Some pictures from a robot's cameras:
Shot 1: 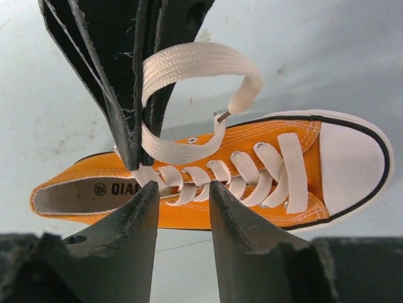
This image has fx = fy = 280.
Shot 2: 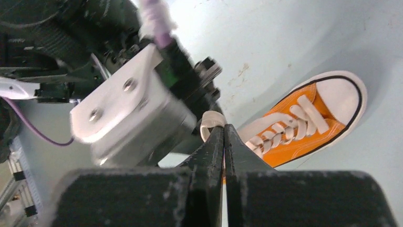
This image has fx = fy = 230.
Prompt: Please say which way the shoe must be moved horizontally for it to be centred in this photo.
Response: left

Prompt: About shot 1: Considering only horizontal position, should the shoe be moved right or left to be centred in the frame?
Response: left

